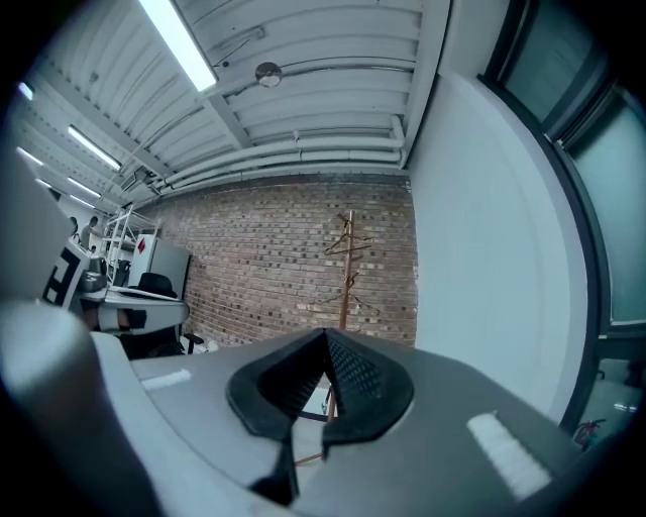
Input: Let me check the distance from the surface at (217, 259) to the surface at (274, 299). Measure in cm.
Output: I'd say 85 centimeters.
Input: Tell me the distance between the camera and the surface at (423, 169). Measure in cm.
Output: Estimated at 109 centimeters.
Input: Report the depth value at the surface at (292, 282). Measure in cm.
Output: I'd estimate 133 centimeters.
